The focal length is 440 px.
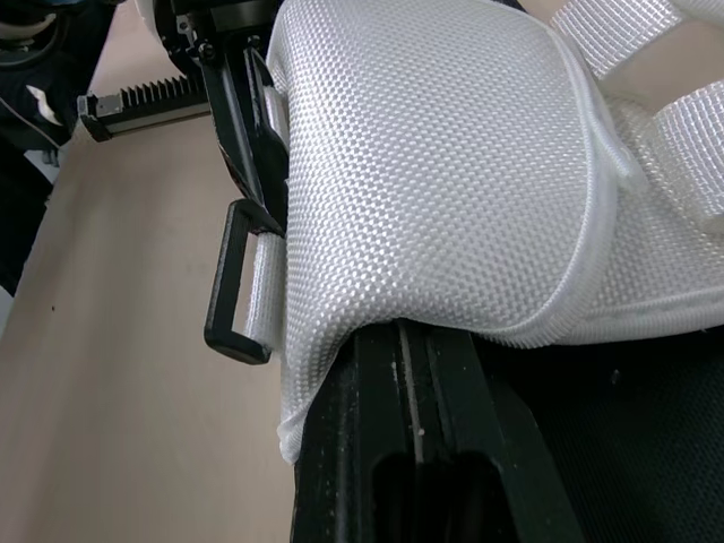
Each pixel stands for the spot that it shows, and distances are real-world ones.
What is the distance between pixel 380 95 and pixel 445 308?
0.040 meters

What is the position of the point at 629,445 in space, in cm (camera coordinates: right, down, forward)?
(5.2, 3.3, 8.5)

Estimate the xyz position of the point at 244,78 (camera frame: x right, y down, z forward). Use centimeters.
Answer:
(-3.3, -5.4, 12.4)

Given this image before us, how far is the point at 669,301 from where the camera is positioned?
7.7 cm

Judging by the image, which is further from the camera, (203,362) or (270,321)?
(203,362)

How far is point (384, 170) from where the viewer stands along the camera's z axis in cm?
7.4

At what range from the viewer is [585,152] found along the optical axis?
80 mm

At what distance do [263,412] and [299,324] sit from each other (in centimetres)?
6.0

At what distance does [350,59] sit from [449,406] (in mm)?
64

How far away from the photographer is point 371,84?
0.080m

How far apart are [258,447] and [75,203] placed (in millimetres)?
155

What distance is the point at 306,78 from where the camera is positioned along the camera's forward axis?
85 mm

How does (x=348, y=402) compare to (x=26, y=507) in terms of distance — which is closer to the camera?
(x=348, y=402)

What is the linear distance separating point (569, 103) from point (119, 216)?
0.572 feet

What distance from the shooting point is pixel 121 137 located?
0.218 m

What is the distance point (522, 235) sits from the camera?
70 millimetres

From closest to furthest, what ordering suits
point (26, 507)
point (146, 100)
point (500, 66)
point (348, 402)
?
1. point (348, 402)
2. point (500, 66)
3. point (26, 507)
4. point (146, 100)

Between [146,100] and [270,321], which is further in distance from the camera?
[146,100]

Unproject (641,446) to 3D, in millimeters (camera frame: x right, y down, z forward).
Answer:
(54, 33, 85)

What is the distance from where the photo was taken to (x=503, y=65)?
3.62 inches

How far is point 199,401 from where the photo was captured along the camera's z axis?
0.129 metres

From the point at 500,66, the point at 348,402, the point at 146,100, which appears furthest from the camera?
the point at 146,100

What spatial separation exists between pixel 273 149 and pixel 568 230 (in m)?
0.069
